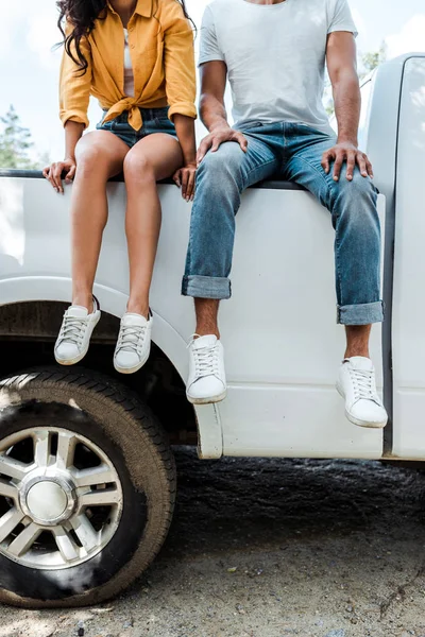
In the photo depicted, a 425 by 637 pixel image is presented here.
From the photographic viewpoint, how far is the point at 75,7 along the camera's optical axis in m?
2.62

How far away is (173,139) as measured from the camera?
8.61 ft

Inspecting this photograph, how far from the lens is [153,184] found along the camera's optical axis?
233 cm

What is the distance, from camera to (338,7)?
107 inches

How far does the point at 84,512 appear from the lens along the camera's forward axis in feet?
8.09

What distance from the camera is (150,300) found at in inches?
93.2

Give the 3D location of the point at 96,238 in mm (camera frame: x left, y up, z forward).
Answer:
(413, 285, 2279)

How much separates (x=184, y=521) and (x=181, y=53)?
7.19 feet

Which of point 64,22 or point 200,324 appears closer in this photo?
point 200,324

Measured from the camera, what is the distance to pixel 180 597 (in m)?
2.54

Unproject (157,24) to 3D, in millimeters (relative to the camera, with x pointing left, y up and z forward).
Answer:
(227, 1219, 2662)

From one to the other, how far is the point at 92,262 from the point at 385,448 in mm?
1263

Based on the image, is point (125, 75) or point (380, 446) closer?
point (380, 446)

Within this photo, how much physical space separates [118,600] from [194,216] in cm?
152

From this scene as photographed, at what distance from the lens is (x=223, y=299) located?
90.8 inches

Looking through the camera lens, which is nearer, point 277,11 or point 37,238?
point 37,238

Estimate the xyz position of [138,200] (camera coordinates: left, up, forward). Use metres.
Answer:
(0.26, 0.42, 2.29)

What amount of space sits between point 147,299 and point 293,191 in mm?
662

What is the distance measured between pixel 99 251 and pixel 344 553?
1749mm

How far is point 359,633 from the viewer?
232 cm

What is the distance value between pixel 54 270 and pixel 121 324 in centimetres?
34
